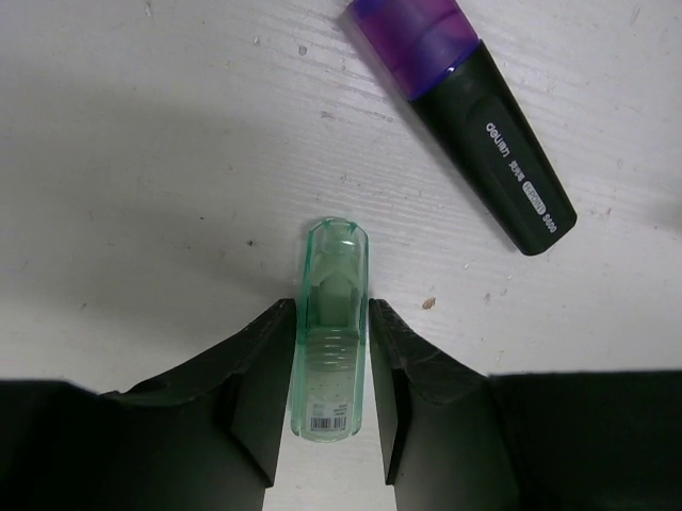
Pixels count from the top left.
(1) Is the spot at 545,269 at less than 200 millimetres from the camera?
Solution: Yep.
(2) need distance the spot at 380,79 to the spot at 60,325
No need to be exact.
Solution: About 134 millimetres.
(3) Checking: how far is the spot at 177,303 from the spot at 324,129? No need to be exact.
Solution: About 78 millimetres.
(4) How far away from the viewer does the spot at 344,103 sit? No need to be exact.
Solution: About 133 millimetres.
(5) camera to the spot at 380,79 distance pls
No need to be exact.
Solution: About 132 millimetres.
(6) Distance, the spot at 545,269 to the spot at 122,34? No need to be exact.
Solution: About 166 millimetres.
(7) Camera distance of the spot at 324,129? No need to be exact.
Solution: About 134 millimetres.
